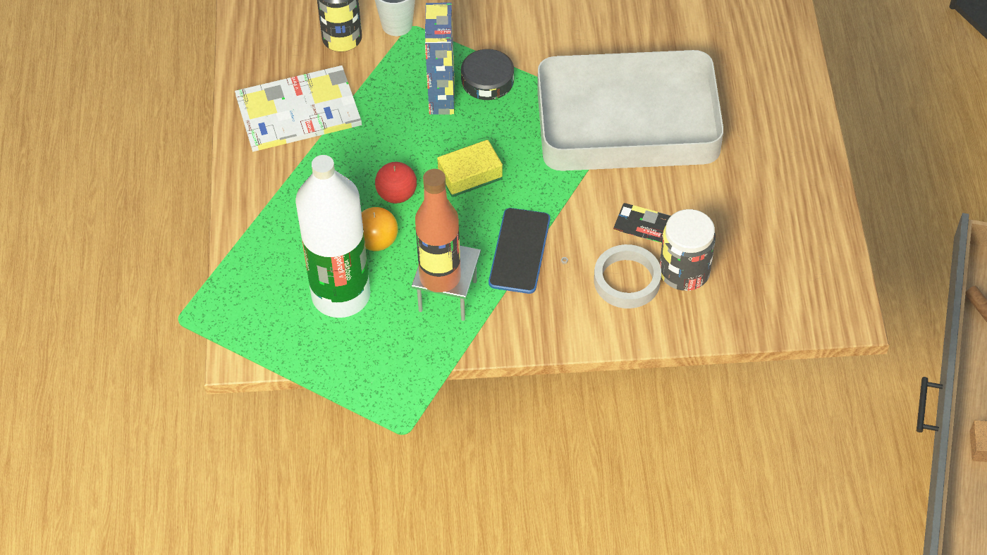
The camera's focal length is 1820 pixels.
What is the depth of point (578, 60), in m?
2.909
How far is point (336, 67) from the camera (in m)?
2.945
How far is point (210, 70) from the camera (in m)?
3.866
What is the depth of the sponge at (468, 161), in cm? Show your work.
Real size ≈ 6.5 cm
Endpoints: (463, 148), (477, 187)
Size in pixels = √((477 − 463)² + (187 − 148)²) = 41 px
Distance from the camera = focal length × real size ÷ size in pixels = 1820 × 6.5 ÷ 41 = 288.5 cm
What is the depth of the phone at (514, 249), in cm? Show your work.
Real size ≈ 7.1 cm
Endpoints: (496, 245), (542, 255)
Size in pixels = √((542 − 496)² + (255 − 245)²) = 47 px
Distance from the camera = focal length × real size ÷ size in pixels = 1820 × 7.1 ÷ 47 = 274.9 cm
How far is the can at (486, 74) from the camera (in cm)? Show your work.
Real size ≈ 8.3 cm
Endpoints: (461, 74), (513, 74)
Size in pixels = 513 − 461 = 52 px
Distance from the camera = focal length × real size ÷ size in pixels = 1820 × 8.3 ÷ 52 = 290.5 cm
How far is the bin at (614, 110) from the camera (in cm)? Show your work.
Real size ≈ 28.6 cm
Endpoints: (539, 114), (719, 106)
Size in pixels = √((719 − 539)² + (114 − 106)²) = 180 px
Distance from the camera = focal length × real size ÷ size in pixels = 1820 × 28.6 ÷ 180 = 289.2 cm
